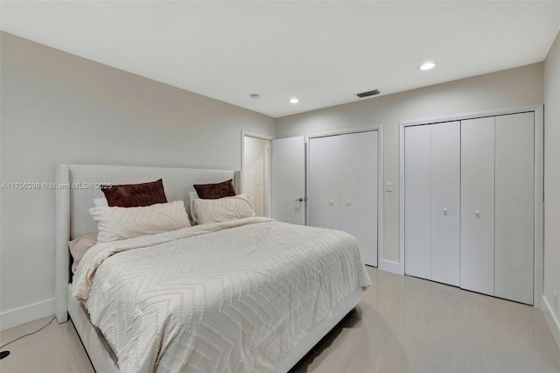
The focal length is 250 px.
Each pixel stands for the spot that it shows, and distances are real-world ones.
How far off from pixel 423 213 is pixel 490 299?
106 cm

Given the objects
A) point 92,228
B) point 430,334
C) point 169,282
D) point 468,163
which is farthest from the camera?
point 468,163

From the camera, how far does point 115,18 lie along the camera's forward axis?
5.85 feet

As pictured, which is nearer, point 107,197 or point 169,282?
point 169,282

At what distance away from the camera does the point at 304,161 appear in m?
4.18

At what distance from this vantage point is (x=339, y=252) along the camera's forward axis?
6.61 feet

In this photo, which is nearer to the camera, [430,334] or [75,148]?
[430,334]

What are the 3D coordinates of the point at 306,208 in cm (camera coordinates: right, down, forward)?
(45, 38, 420)

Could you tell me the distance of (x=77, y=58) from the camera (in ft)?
7.65

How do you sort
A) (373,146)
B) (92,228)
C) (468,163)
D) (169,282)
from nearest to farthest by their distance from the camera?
(169,282)
(92,228)
(468,163)
(373,146)

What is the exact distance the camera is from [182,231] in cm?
216

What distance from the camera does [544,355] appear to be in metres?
1.72

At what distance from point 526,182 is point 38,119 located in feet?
14.9

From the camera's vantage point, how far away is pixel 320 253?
1832mm

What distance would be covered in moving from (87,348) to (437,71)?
3.83 metres

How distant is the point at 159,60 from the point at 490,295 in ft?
13.6

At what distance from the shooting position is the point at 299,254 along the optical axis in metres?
1.70

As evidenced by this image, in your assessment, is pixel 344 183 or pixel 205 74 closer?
pixel 205 74

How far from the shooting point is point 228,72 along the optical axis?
2.66 m

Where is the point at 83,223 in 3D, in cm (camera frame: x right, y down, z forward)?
(-180, 34, 228)

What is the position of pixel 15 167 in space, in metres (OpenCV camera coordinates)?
(-2.16, -0.15, 2.03)

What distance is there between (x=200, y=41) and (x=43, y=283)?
2.50 meters

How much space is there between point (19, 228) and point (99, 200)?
58 cm
